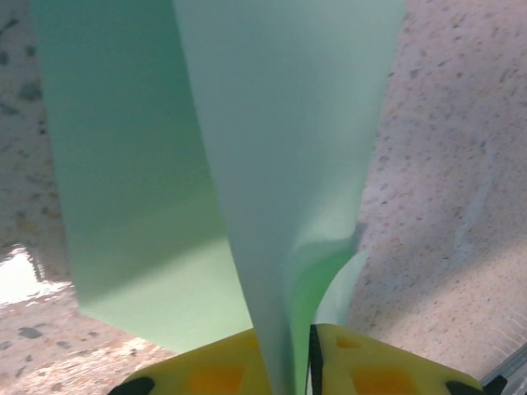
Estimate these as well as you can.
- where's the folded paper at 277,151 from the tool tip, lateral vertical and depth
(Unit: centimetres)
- Left: 0.7 centimeters / up: 3.8 centimeters / forward: 3.7 centimeters
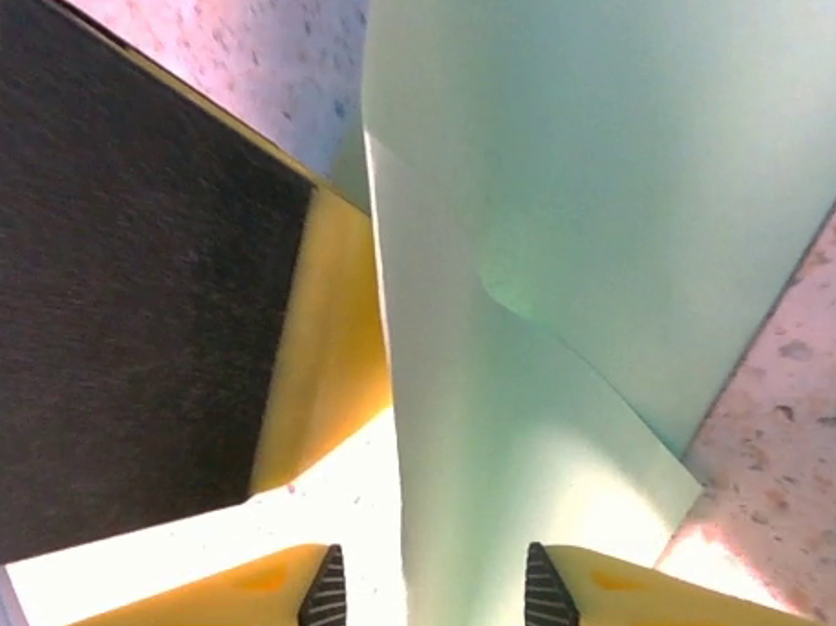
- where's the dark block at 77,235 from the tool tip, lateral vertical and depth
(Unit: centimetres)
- Left: 3.4 centimeters / up: 4.9 centimeters / back: 0.5 centimeters
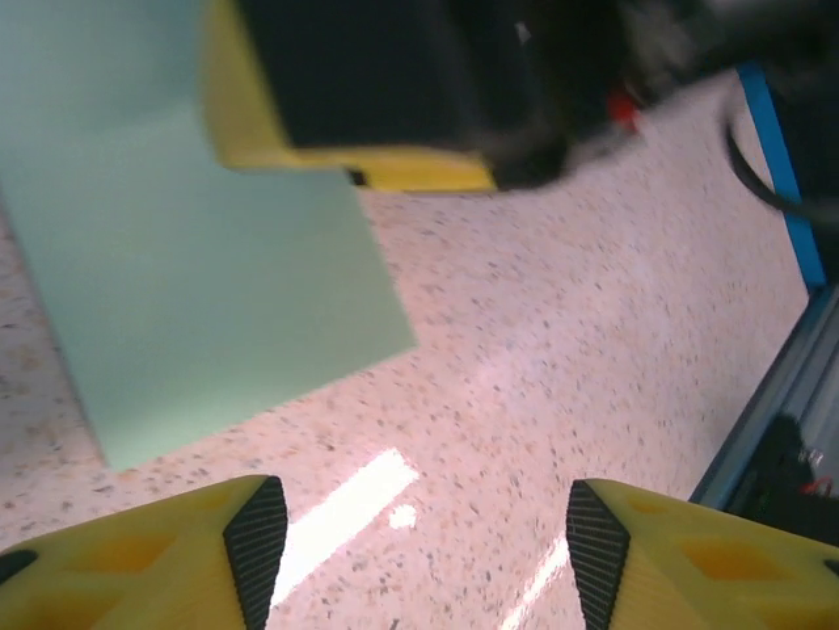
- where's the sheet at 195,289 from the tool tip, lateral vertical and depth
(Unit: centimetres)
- Left: 7.4 centimeters / up: 0.6 centimeters / forward: 7.9 centimeters
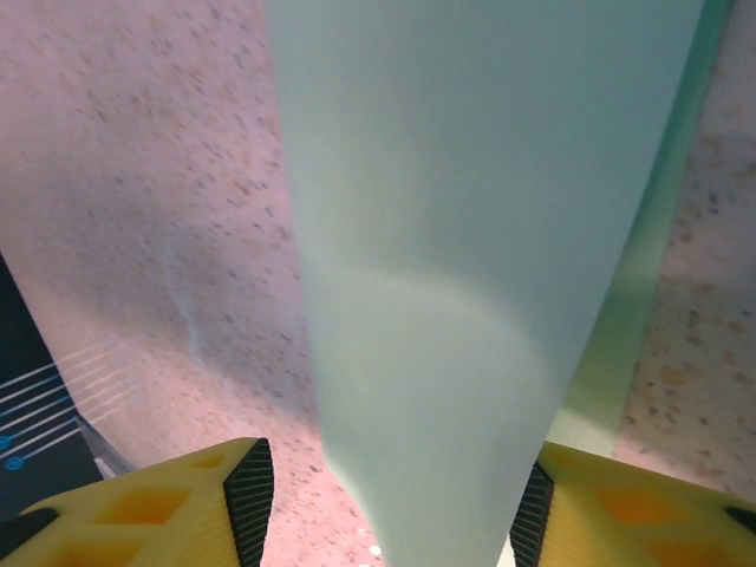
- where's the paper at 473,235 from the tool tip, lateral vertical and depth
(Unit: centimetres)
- Right: 1.8 centimeters / up: 3.8 centimeters / forward: 2.6 centimeters
